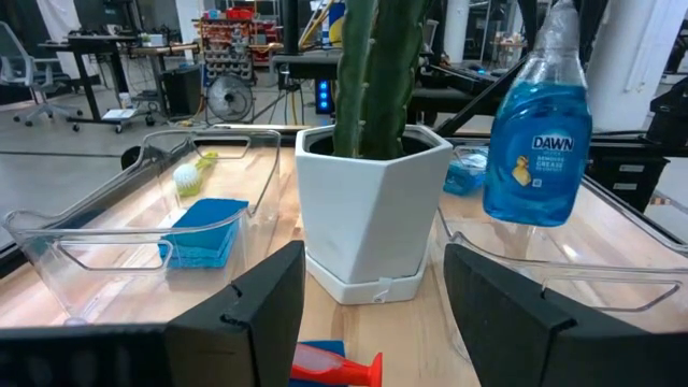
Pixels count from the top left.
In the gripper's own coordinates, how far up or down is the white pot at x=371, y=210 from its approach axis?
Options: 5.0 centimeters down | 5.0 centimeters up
5.0 centimeters down

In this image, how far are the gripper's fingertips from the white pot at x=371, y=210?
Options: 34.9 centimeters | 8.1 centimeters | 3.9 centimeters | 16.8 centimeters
16.8 centimeters

